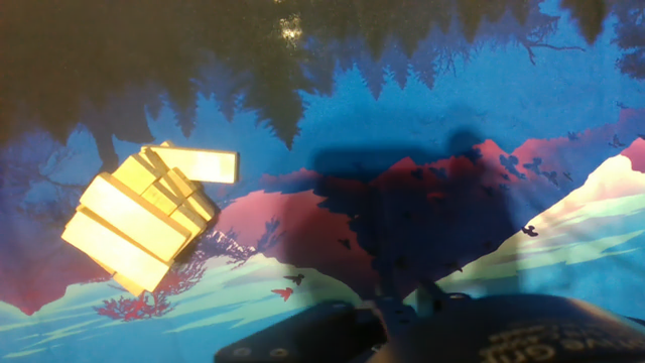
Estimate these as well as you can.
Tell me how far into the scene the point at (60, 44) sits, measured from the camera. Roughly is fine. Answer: ~381mm
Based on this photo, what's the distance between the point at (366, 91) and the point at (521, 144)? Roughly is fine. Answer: ~152mm
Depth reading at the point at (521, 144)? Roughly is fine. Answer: ~420mm
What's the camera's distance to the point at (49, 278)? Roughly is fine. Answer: ~426mm
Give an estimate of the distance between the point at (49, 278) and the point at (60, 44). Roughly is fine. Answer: ~212mm
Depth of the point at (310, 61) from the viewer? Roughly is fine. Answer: ~395mm
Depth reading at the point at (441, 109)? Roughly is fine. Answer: ~409mm
